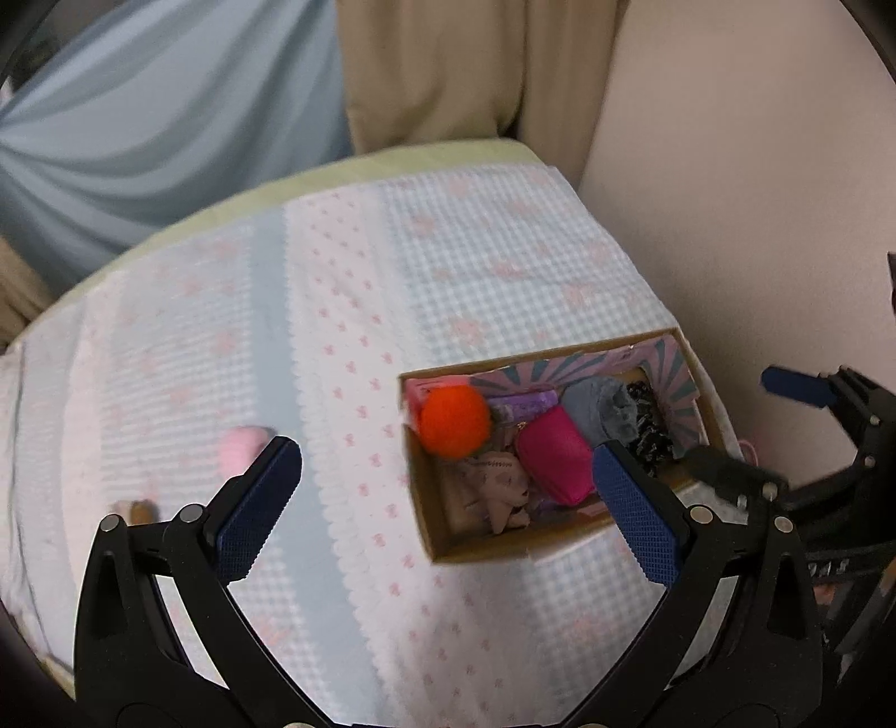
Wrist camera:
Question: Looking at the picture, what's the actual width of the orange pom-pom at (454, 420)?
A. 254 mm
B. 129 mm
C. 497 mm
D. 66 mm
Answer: D

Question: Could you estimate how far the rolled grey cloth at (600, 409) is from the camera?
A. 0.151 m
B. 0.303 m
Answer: B

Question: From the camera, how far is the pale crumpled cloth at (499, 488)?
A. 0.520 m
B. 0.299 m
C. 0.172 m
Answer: B

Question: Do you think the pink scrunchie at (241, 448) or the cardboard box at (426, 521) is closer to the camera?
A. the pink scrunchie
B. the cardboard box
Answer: B

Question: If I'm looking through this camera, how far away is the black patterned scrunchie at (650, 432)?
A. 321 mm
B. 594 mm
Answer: A

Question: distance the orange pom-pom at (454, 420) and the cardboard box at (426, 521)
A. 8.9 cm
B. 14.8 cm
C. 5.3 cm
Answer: A

